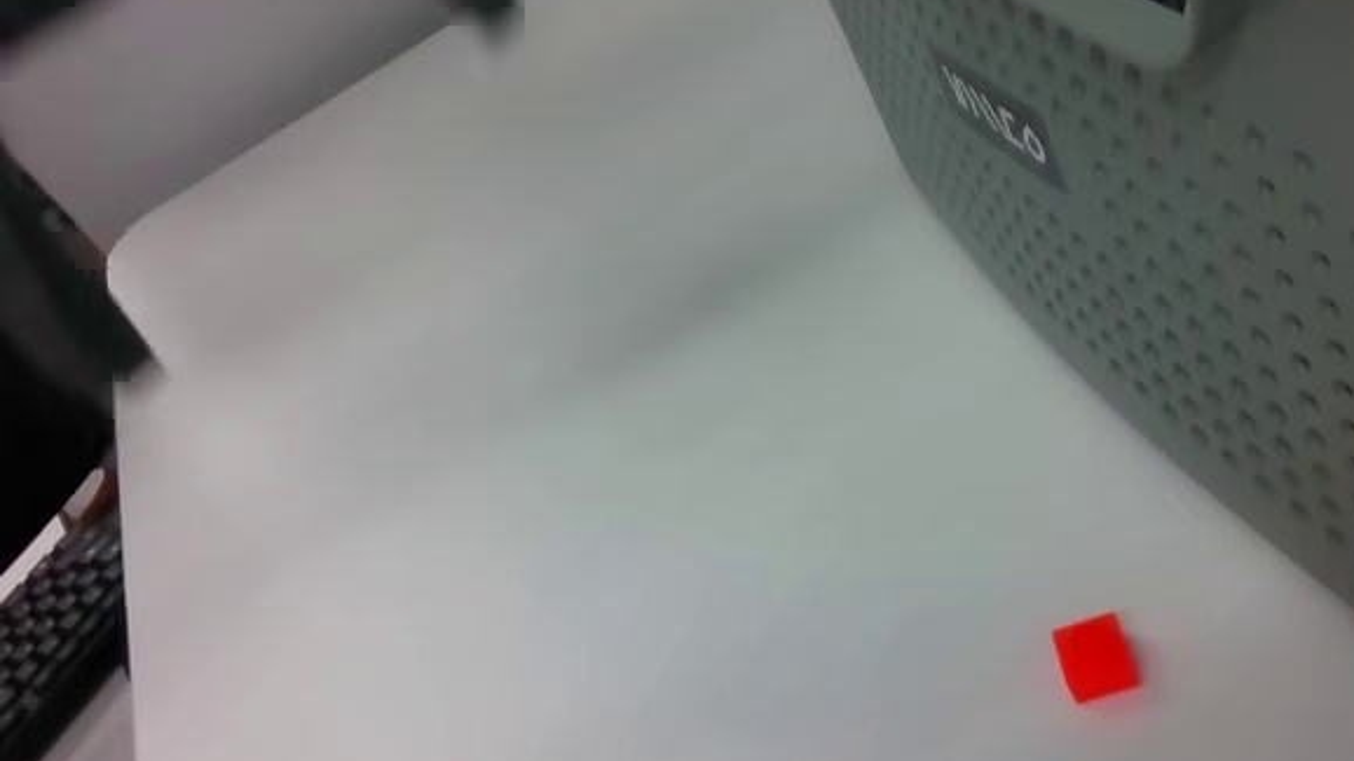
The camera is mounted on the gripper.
Query: Can I get the width of the red block located at <1097, 659>? Round it. Don't use digits.
Result: Two centimetres.
Query: Guess how far the red block located at <1097, 659> is from the lens. Round it. Don't use digits.
Result: Thirty-three centimetres.
